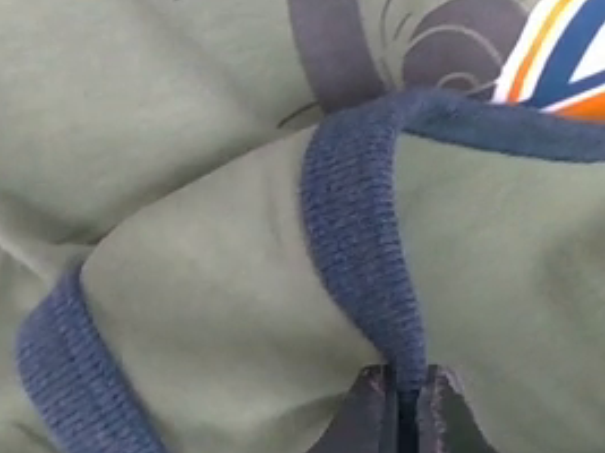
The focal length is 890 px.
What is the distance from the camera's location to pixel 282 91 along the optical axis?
0.560ft

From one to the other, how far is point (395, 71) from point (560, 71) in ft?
0.122

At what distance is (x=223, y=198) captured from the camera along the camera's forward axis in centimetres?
15.4

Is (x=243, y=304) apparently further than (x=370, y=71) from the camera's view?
No

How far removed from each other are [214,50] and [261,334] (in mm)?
53

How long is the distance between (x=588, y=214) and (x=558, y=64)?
0.106 ft

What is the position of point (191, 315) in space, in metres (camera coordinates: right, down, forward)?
(-0.018, 0.015, 0.153)

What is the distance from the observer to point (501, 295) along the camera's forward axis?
7.35 inches

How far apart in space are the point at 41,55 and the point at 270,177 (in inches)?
1.72

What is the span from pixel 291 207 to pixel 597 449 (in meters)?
0.091

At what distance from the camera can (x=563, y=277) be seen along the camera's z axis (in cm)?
18.6

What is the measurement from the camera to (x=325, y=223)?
14.4cm

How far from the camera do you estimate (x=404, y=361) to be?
138 millimetres

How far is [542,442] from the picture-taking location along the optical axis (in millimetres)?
186

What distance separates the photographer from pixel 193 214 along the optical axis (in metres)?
0.155

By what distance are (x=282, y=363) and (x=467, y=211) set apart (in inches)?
2.29

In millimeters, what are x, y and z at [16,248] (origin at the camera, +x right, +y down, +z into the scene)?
(-51, 4, 166)

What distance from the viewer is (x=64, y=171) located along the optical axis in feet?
0.542

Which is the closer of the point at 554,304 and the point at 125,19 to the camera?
the point at 125,19

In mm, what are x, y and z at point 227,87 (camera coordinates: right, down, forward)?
(-13, -25, 166)
